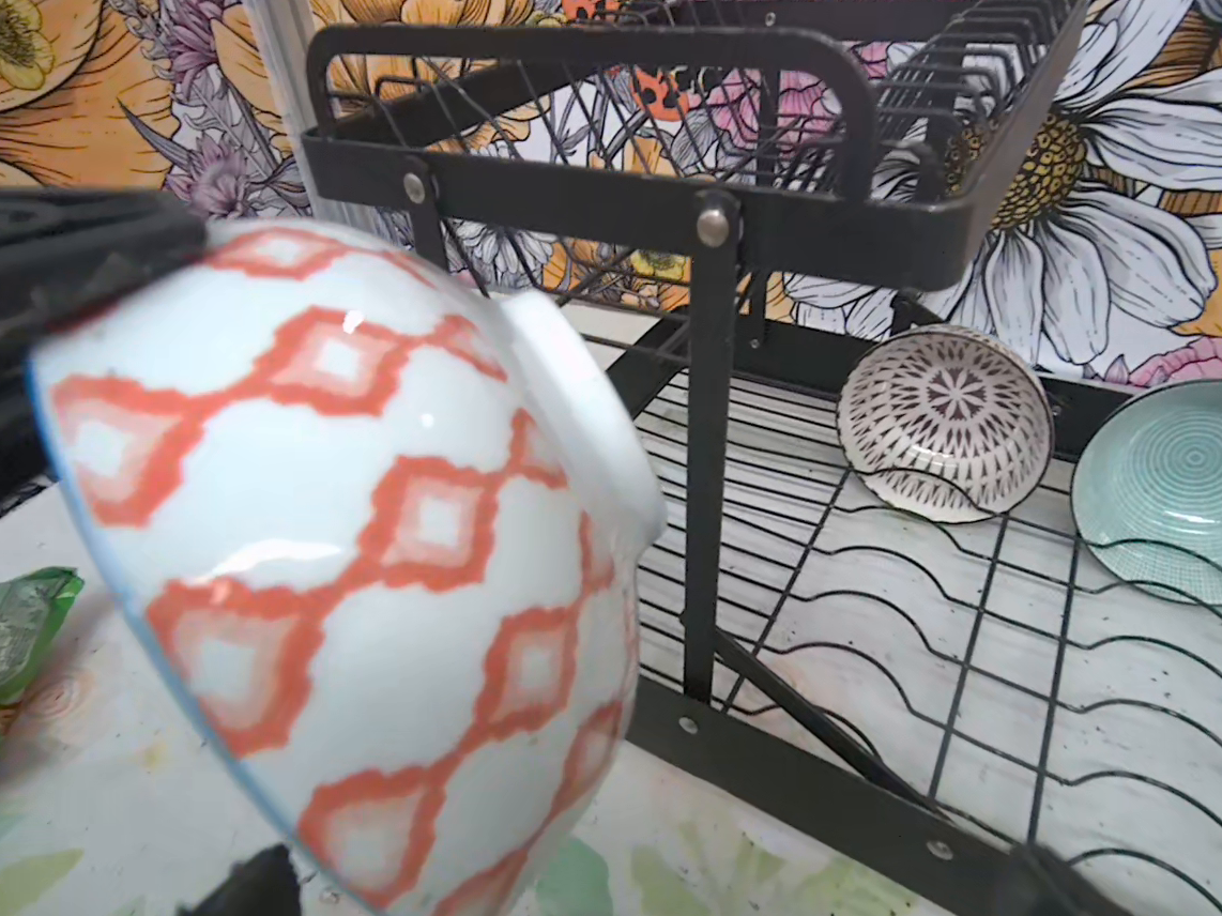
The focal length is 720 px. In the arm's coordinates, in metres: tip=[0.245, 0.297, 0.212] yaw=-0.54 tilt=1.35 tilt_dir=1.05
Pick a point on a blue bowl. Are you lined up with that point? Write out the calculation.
Blue bowl: at (1217, 485)
Where the gripper would land, going straight down: below the picture
Offset right in the picture ~ 0.276 m
Offset up in the picture ~ 0.233 m
Picture right, in the arm's axes = (cos(yaw), sin(yaw)) = (cos(-0.54), sin(-0.54)) = (0.858, -0.514)
Picture up, in the arm's axes = (-sin(yaw), cos(yaw)) = (0.514, 0.858)
Move = offset right * picture right + offset up * picture up = 0.276 * (0.858, -0.514) + 0.233 * (0.514, 0.858) = (0.357, 0.058) m
Target = tip + move = (0.245, 0.297) + (0.357, 0.058) = (0.602, 0.355) m
Distance to move = sqrt(0.357**2 + 0.058**2) = 0.362 m
Lined up (within 0.02 m)? 0.362 >= 0.02, so no
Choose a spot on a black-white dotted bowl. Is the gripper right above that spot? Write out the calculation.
Black-white dotted bowl: at (945, 423)
Where the gripper would land, going straight down: below the picture
Offset right in the picture ~ 0.170 m
Offset up in the picture ~ 0.315 m
Picture right, in the arm's axes = (cos(yaw), sin(yaw)) = (cos(-0.54), sin(-0.54)) = (0.858, -0.514)
Picture up, in the arm's axes = (-sin(yaw), cos(yaw)) = (0.514, 0.858)
Move = offset right * picture right + offset up * picture up = 0.170 * (0.858, -0.514) + 0.315 * (0.514, 0.858) = (0.308, 0.183) m
Target = tip + move = (0.245, 0.297) + (0.308, 0.183) = (0.553, 0.480) m
Distance to move = sqrt(0.308**2 + 0.183**2) = 0.358 m
Lined up (within 0.02 m)? 0.358 >= 0.02, so no
